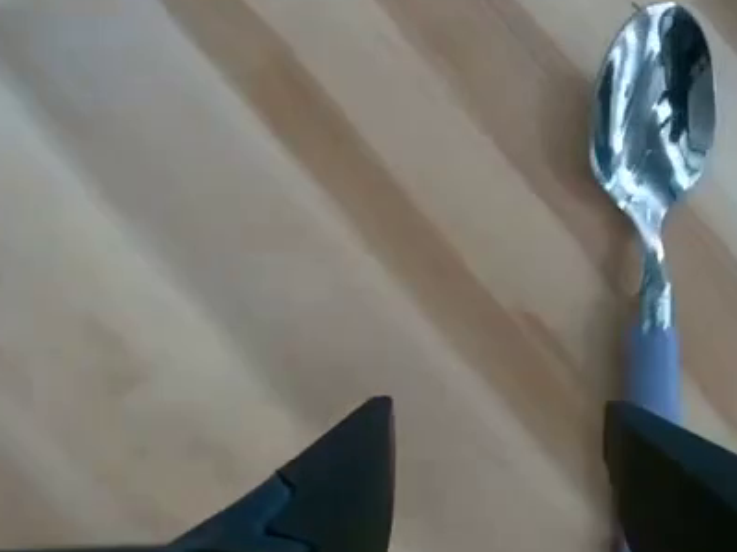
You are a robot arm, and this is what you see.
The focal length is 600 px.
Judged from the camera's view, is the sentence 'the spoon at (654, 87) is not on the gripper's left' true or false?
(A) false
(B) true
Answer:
B
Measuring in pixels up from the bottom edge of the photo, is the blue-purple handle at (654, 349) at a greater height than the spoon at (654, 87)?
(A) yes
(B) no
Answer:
B
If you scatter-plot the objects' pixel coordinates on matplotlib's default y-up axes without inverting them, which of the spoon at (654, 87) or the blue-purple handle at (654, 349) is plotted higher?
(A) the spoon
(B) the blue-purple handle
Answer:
B
